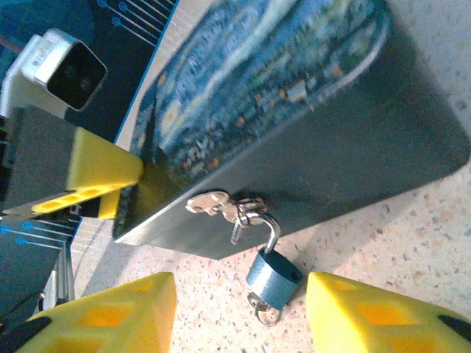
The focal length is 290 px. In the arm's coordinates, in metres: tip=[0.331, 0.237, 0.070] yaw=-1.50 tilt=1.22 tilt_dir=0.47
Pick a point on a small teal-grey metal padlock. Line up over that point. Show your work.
Small teal-grey metal padlock: pixel (274, 279)
Where the gripper would land: (343, 307)
Offset right in the picture ≈ -0.022 m
Offset up in the picture ≈ 0.014 m
Picture right, in the arm's axes = (cos(yaw), sin(yaw)) = (cos(-1.50), sin(-1.50)) = (0.071, -0.997)
Picture up, in the arm's axes = (-sin(yaw), cos(yaw)) = (0.997, 0.071)
Move = offset right × picture right + offset up × picture up = -0.022 × (0.071, -0.997) + 0.014 × (0.997, 0.071) = (0.012, 0.023) m
Goal = tip + move = (0.331, 0.237) + (0.012, 0.023) = (0.343, 0.260) m
Length of the move = √(0.012² + 0.023²) = 0.026 m
Lined up to begin with (within 0.02 m)? 0.026 ≥ 0.02, so no
